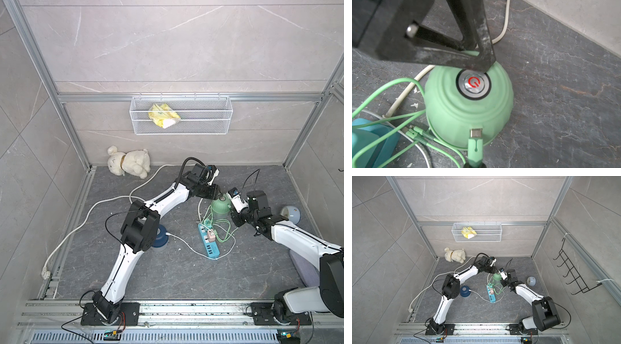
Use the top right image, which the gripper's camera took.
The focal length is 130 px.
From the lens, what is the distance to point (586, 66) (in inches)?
11.97

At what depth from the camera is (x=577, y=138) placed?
229 mm

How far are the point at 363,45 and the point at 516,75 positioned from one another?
23.3cm

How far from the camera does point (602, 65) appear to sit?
315 millimetres

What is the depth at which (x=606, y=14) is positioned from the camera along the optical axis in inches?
13.07

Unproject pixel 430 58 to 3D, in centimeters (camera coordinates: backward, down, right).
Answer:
(-7.3, -1.3, -3.2)

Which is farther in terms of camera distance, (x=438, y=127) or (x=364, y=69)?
(x=364, y=69)

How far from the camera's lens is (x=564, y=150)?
0.705 feet

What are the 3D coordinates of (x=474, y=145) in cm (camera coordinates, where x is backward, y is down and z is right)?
(-8.1, 3.8, -0.8)

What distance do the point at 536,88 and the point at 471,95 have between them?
7.42 inches

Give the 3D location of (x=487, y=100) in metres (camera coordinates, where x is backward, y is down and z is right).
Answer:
(-0.097, 0.012, 0.001)

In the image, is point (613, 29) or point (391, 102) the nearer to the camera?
point (391, 102)

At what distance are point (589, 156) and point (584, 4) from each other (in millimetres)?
315

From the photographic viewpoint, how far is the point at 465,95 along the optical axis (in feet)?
0.310

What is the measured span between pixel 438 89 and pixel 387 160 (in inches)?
5.21

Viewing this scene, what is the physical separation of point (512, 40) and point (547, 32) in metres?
0.097

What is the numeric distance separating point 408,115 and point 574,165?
0.893 feet

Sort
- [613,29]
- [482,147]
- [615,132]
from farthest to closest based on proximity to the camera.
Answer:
[613,29] → [615,132] → [482,147]

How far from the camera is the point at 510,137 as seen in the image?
0.670 ft

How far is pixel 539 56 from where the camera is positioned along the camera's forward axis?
28.8cm

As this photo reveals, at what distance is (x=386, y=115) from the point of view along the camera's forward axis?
16.8cm

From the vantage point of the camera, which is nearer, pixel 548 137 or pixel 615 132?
pixel 548 137

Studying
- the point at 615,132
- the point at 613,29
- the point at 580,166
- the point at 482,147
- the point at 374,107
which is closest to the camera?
the point at 482,147
